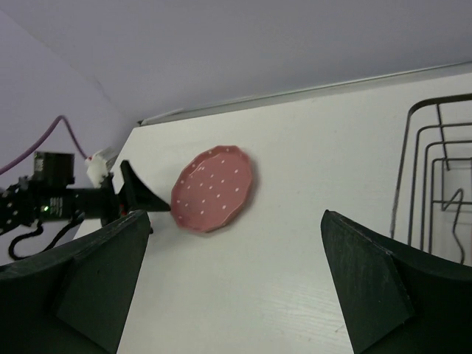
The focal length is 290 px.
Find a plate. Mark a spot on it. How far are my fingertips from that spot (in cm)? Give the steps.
Where the fingertips would meet: at (233, 216), depth ≈ 14.9 cm
Plate: at (214, 188), depth ≈ 57.3 cm
Ahead = object depth − fingertip depth = 57.3 − 14.9 = 42.4 cm
Right of the fingertips ≈ -3.8 cm
Down from the fingertips ≈ 0.4 cm
Total distance = √(ahead² + right² + down²) = √(42.4² + (-3.8)² + 0.4²) = 42.6 cm
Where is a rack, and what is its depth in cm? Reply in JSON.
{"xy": [435, 184], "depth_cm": 37.8}
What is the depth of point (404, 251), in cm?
8.7
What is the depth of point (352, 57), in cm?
52.7
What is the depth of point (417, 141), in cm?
42.0
